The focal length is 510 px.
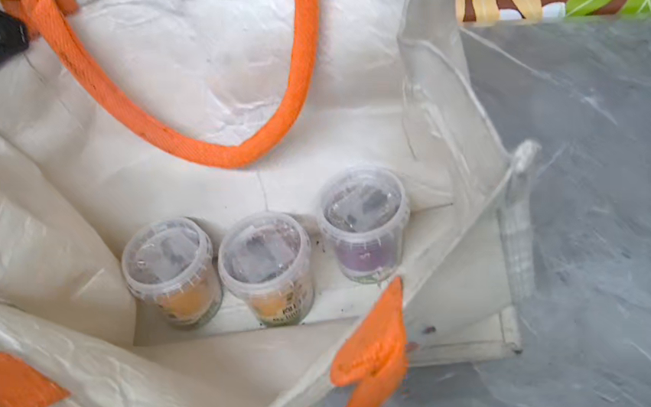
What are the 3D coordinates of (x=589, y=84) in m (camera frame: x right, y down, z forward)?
(0.249, -0.101, 0.524)

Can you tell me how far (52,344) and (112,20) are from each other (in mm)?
196

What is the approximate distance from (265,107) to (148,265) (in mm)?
141

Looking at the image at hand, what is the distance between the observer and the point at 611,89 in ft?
1.690

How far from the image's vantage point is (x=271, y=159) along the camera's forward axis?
16.30 inches

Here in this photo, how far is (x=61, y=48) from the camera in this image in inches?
12.43

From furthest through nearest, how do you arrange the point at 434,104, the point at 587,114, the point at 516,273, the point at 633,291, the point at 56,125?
the point at 587,114 > the point at 633,291 > the point at 56,125 > the point at 516,273 > the point at 434,104

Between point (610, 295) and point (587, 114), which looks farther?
point (587, 114)

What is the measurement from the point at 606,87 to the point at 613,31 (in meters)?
0.083

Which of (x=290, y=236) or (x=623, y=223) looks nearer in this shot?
(x=290, y=236)

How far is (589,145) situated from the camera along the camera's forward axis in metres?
0.476

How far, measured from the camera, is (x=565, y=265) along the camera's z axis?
404 millimetres

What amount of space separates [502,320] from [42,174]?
13.03 inches

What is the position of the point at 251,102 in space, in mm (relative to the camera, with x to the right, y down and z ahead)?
(-54, -65, 378)

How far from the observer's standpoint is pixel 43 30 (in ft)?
1.018

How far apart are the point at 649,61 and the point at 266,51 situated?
0.396 m

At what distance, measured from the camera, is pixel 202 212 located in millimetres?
425

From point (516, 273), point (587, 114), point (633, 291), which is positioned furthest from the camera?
point (587, 114)

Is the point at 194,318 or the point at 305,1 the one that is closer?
the point at 305,1

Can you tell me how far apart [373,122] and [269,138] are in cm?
7.8

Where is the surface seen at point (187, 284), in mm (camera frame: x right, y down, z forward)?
(-103, 57, 374)

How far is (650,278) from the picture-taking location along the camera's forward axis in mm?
387

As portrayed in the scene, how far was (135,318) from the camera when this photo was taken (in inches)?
15.79
